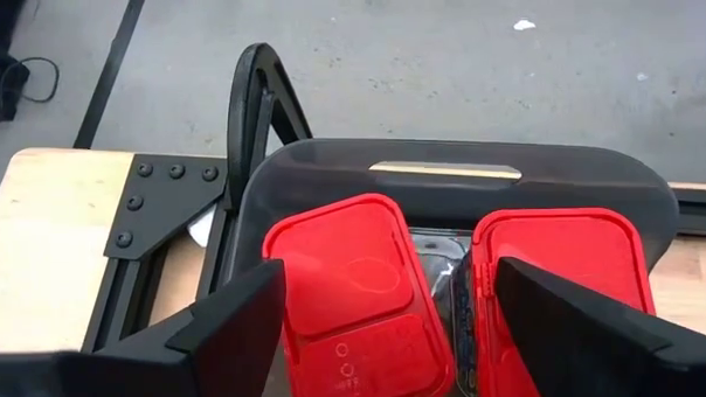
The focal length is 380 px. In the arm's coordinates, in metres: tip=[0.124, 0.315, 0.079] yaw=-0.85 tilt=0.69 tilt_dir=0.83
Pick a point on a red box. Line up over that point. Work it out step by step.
Red box: pixel (364, 334)
Where the gripper would land: (387, 280)
Offset right in the picture ≈ -0.008 m
Offset up in the picture ≈ -0.015 m
Picture right, in the arm's axes = (cos(yaw), sin(yaw)) = (cos(-0.85), sin(-0.85)) = (0.660, -0.751)
Picture up, in the arm's axes = (-sin(yaw), cos(yaw)) = (0.751, 0.660)
Move = offset right * picture right + offset up * picture up = -0.008 * (0.660, -0.751) + (-0.015) * (0.751, 0.660) = (-0.017, -0.004) m
New position = tip + move = (0.124, 0.315) + (-0.017, -0.004) = (0.107, 0.311) m
Distance to move = sqrt((-0.017)^2 + (-0.004)^2) = 0.017 m
Lined up already (within 0.02 m)? 0.017 < 0.02, so yes
